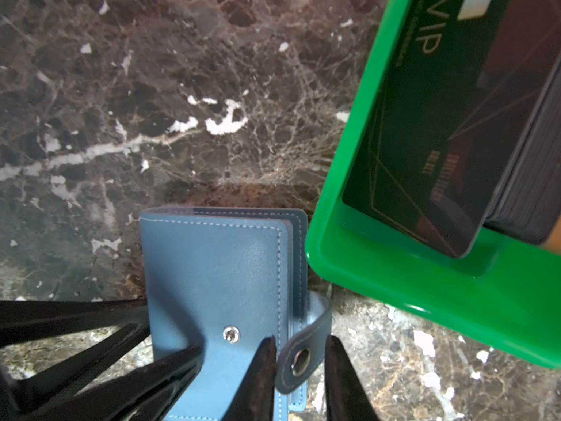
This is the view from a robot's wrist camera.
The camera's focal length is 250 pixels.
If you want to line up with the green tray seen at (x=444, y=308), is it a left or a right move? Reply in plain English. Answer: Measured against the claw, the green tray seen at (x=444, y=308) lies right.
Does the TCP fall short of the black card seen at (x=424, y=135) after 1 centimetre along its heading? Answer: yes
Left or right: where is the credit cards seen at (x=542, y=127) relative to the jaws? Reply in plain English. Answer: To line up with the credit cards seen at (x=542, y=127), the gripper must shift right.
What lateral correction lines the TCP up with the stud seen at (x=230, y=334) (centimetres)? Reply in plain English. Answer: The side offset from the fingertips to the stud seen at (x=230, y=334) works out to 3.0 centimetres to the left.
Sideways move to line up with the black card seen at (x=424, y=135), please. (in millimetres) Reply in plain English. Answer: The lateral shift required before the jaws line up with the black card seen at (x=424, y=135) is 46 millimetres to the right.
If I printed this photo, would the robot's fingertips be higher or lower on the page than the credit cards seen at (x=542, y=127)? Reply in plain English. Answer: The robot's fingertips are lower in the photo.
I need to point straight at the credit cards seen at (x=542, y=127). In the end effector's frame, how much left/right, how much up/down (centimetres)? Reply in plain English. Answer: The sideways and vertical offset from the gripper's axis to the credit cards seen at (x=542, y=127) is 6.9 centimetres to the right and 7.6 centimetres up.
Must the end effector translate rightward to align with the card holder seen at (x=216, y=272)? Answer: no
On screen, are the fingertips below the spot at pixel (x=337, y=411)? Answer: No.
